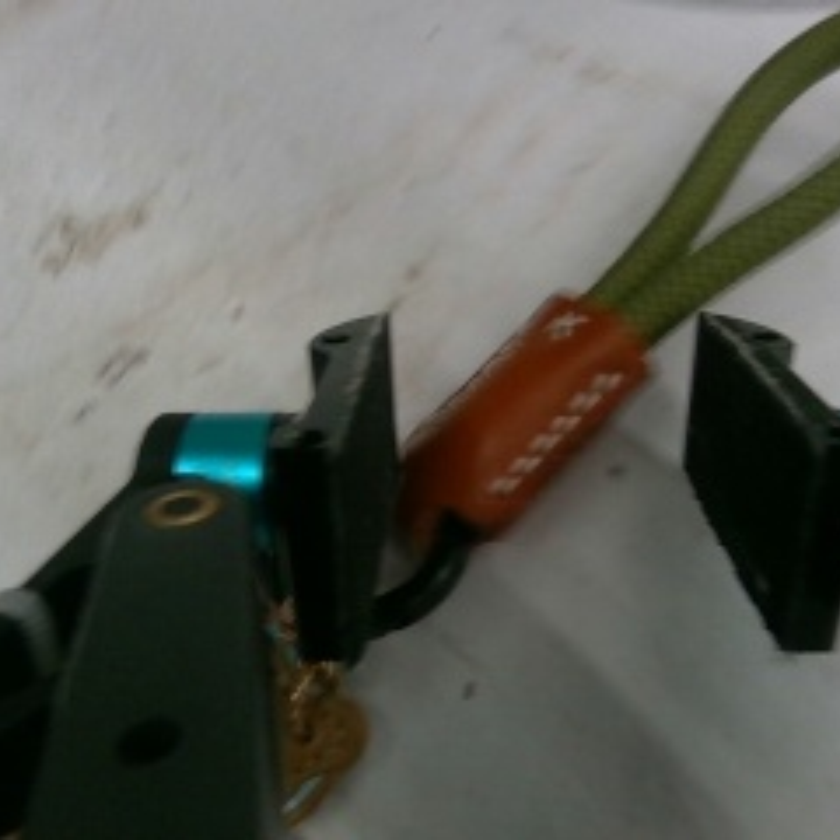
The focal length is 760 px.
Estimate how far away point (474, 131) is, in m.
0.139
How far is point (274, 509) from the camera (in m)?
0.076
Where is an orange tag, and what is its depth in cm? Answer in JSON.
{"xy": [530, 407], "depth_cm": 10.1}
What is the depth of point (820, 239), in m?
0.122
